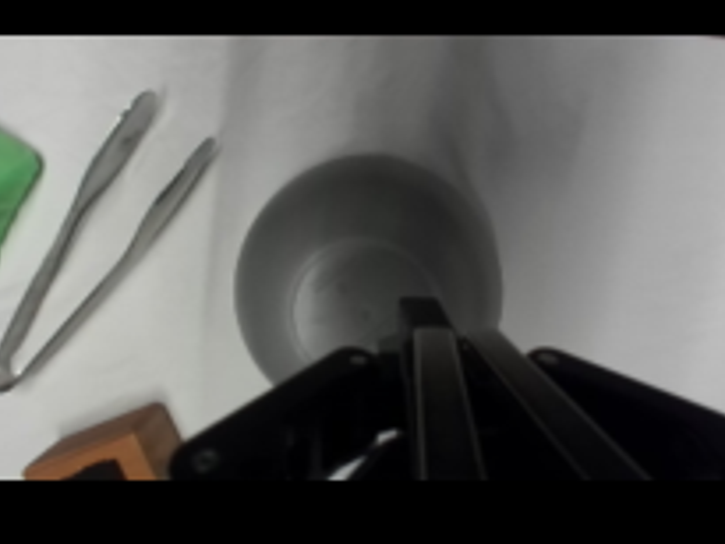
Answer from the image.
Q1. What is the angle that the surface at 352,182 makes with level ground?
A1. 34 deg

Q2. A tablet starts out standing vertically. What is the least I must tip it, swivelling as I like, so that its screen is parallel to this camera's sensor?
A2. 81 deg

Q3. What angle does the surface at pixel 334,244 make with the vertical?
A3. 77 deg

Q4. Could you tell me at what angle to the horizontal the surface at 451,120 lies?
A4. 0 deg

